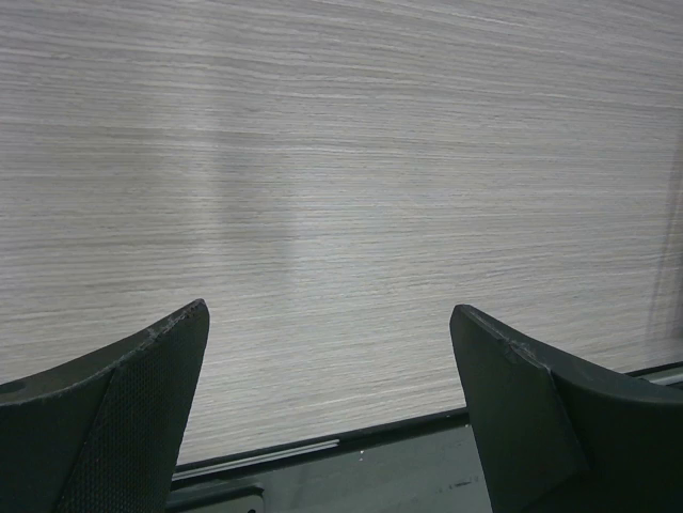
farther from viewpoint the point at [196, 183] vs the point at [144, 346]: the point at [196, 183]
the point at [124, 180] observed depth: 25 cm
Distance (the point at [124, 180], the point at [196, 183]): 4 cm
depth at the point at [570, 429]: 7 cm
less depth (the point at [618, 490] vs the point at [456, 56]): the point at [618, 490]
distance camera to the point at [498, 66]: 34 cm
